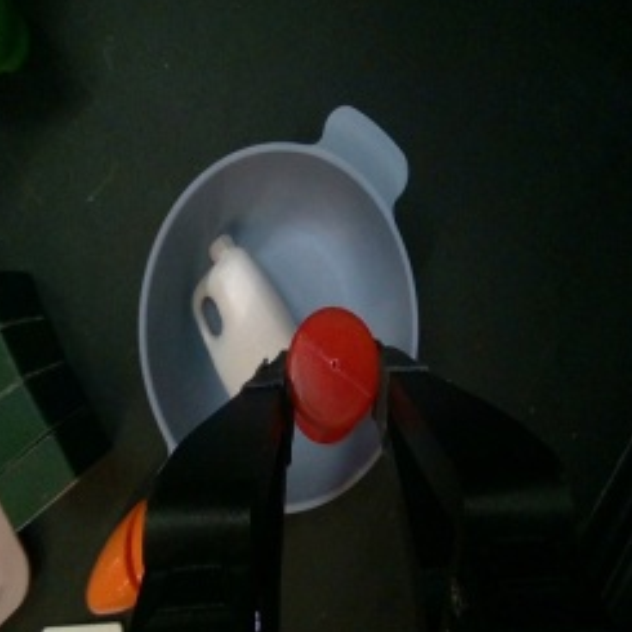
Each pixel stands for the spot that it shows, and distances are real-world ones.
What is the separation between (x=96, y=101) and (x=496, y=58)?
0.736ft

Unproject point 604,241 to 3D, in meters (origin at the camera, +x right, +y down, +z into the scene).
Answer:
(0.173, -0.034, 0.241)

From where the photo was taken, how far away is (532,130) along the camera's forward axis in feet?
0.773

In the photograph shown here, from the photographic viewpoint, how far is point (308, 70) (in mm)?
224

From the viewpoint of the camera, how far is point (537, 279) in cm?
24.0

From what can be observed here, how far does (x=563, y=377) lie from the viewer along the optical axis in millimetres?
243

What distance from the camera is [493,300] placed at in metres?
0.239

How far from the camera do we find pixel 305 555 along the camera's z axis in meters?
0.239

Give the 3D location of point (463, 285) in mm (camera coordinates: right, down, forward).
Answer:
(86, -14, 237)

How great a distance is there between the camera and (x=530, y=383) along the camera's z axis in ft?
0.795

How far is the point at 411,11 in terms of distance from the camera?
228 mm

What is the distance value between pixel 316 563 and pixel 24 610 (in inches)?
6.51

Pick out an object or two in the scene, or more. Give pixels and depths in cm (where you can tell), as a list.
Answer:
- ketchup (334, 377)
- bowl (328, 261): 22.1 cm

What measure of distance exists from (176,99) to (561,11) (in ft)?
0.731

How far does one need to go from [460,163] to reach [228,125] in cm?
13.3
